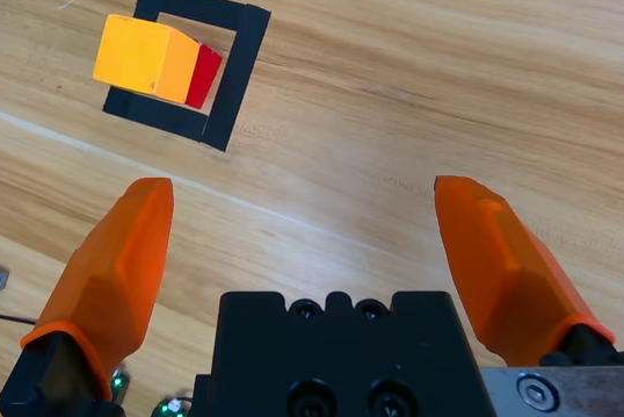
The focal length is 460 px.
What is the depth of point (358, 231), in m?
0.299
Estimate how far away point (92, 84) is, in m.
0.341
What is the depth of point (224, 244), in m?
0.317
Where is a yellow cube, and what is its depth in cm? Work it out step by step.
Pixel: (149, 58)
Opposite edges: (99, 45), (194, 69)
Size in the image = √((194 - 99)² + (69 - 45)²) = 98 px
Actual size ≈ 5.4 cm
Depth = focal length × actual size / size in the image = 460 × 5.4 / 98 = 25.3 cm
